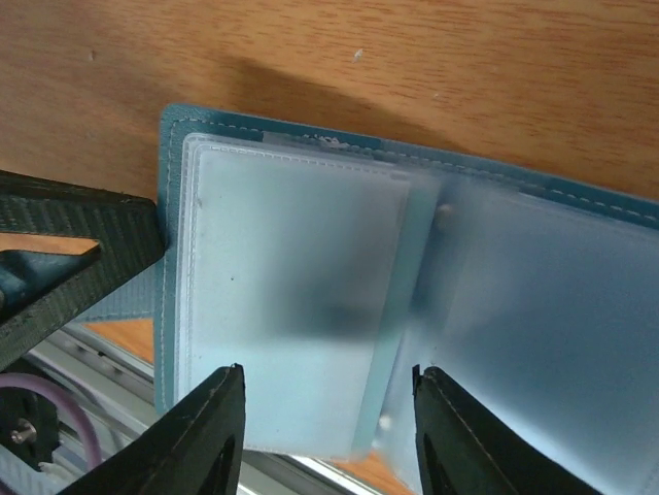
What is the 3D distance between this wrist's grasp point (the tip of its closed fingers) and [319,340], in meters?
0.022

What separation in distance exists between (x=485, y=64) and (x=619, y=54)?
0.087 ft

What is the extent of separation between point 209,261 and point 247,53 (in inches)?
2.49

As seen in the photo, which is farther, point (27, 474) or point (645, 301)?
point (27, 474)

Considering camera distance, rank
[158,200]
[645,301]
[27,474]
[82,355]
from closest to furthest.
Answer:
[645,301] < [158,200] < [82,355] < [27,474]

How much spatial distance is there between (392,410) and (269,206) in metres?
0.078

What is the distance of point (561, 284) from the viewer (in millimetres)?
94

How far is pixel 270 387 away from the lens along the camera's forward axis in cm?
12.2

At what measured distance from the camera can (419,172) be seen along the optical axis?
0.316 feet

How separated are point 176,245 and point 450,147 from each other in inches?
3.06

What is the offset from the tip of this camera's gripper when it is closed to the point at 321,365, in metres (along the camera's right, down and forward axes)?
(-0.002, 0.002, 0.024)

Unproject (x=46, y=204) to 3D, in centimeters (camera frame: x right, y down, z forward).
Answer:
(-6.6, -0.9, 9.4)

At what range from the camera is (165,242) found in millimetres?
113

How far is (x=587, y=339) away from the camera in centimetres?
9.4

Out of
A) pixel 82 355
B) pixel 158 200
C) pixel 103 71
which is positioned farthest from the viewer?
pixel 82 355

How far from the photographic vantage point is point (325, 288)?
10.8 cm

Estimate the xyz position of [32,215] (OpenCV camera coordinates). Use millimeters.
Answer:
(-68, -7, 93)

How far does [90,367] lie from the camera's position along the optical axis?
0.727 feet

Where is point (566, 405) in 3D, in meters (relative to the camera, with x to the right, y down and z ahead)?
(0.060, 0.040, 0.099)

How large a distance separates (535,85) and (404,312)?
65 mm

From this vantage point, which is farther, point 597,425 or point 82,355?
point 82,355

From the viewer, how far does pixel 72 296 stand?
4.01 inches

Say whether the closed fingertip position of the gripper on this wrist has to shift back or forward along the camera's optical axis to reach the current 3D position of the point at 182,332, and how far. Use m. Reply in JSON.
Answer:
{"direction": "forward", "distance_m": 0.023}

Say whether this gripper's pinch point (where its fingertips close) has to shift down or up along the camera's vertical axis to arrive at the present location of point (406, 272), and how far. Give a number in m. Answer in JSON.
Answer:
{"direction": "up", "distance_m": 0.026}

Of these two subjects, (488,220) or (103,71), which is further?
(103,71)

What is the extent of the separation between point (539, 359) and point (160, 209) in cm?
10.6

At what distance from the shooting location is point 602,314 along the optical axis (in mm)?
91
